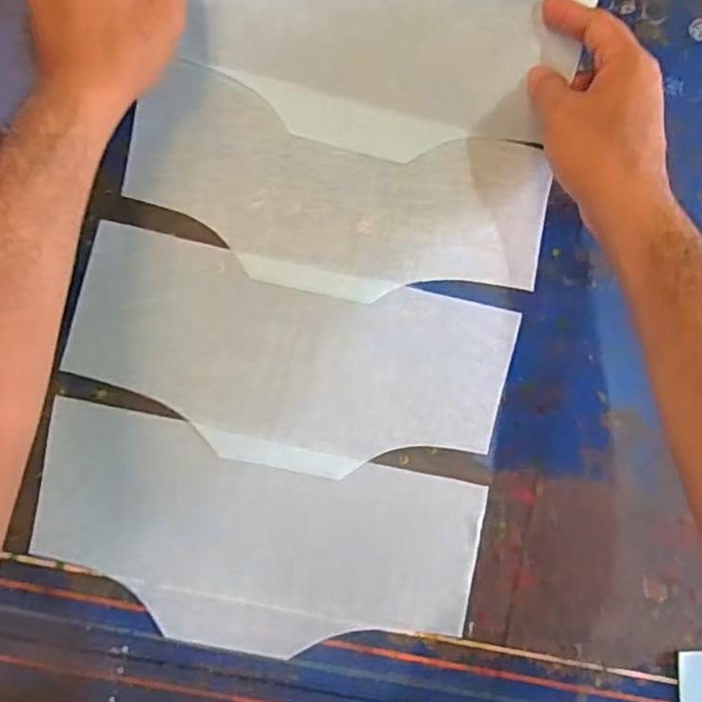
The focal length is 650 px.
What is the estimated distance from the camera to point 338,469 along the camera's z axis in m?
0.435

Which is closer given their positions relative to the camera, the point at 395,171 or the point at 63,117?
the point at 63,117

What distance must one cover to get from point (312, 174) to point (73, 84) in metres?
0.156

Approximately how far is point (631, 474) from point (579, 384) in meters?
0.072

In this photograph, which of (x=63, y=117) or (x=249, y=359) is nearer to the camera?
(x=63, y=117)

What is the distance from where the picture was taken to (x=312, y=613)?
42.9 centimetres

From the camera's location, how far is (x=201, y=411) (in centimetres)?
43.0

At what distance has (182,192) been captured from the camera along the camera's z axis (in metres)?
0.436

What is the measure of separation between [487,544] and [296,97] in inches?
13.15

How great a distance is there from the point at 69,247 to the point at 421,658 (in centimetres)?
33.9

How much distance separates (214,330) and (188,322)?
1.8 cm

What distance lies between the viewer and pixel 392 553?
436mm

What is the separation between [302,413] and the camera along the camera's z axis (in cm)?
43.7

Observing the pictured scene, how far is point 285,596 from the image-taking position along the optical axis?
16.87 inches

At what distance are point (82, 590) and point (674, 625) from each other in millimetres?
398

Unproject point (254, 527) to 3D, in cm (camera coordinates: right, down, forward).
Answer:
(-6.3, 11.6, 42.8)

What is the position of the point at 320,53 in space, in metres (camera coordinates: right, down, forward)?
(-0.021, -0.206, 0.451)

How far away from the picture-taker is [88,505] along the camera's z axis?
16.40 inches

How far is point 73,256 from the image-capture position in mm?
367

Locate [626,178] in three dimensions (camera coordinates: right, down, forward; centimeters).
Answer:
(15.1, -9.4, 35.5)
